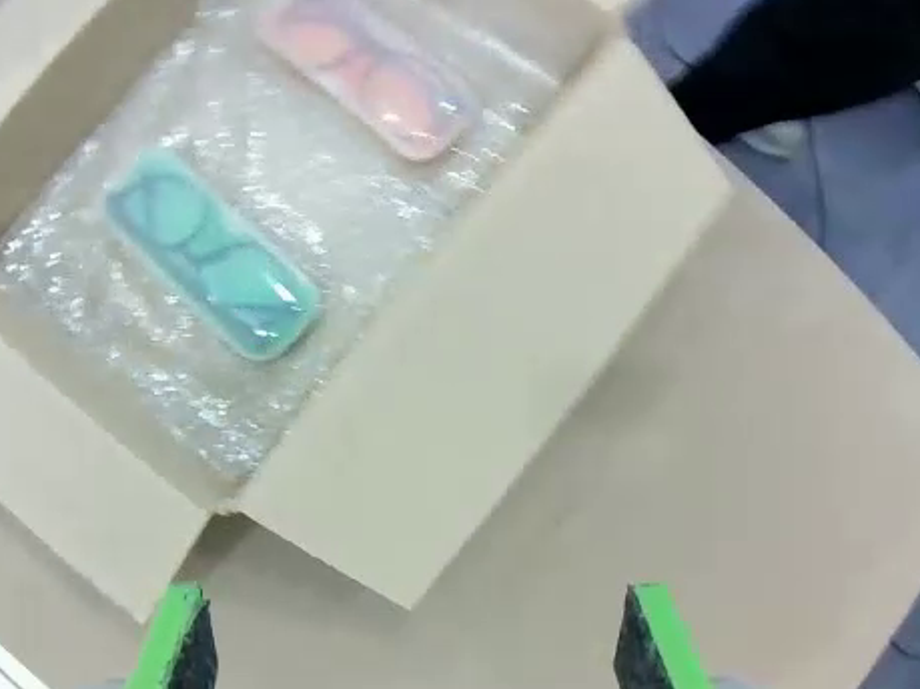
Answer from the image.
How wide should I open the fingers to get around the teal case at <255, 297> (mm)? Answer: ~58 mm
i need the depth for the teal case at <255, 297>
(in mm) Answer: ~423 mm
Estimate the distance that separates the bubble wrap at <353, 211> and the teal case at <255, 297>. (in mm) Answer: ~84 mm
